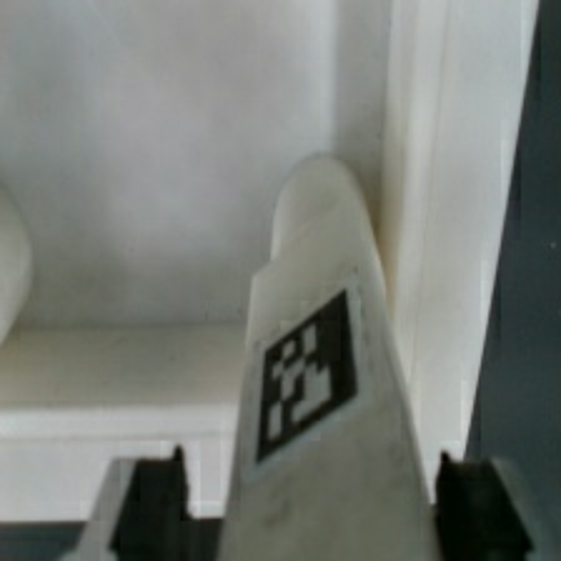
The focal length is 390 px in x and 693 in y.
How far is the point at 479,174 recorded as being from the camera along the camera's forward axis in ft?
0.338

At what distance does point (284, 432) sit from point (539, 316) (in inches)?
4.74

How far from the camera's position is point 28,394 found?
5.01 inches

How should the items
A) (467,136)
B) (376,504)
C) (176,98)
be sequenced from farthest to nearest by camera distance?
(176,98) > (467,136) > (376,504)

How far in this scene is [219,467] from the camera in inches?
5.13

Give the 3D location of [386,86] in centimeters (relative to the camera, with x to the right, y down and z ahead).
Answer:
(3.2, -3.3, 12.3)

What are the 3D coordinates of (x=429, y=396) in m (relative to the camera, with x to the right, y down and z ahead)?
(0.045, 0.021, 0.123)

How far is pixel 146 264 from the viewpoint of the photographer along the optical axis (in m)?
0.140

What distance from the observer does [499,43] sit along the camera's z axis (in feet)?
0.309

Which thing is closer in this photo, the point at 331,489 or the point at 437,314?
the point at 331,489

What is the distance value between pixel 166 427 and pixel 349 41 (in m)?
0.089

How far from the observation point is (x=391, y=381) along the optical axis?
2.81 inches

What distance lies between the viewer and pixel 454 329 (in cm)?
11.6

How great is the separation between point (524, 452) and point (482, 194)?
0.097 metres

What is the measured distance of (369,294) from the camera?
86 millimetres

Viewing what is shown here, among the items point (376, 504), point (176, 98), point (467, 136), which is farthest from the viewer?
point (176, 98)

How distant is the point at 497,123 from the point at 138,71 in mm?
102

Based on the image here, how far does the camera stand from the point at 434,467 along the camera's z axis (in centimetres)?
13.1

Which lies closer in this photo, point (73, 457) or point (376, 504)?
point (376, 504)

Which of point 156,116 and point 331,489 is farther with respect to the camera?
point 156,116

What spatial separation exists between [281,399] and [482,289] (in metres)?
0.065

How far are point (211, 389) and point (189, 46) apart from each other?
0.198 feet

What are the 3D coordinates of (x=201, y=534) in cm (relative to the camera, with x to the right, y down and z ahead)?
(-3.8, 6.6, 18.0)
